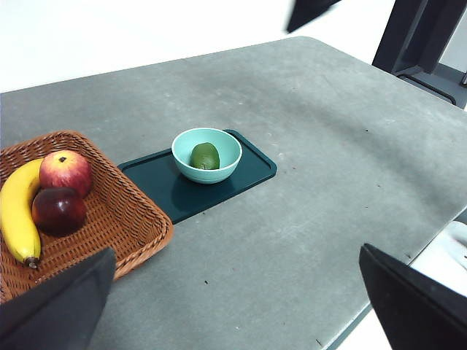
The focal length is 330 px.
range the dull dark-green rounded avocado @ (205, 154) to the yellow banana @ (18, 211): 11.0 inches
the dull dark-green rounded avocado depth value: 22.5 inches
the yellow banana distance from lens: 16.9 inches
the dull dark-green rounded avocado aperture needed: 1.9 inches
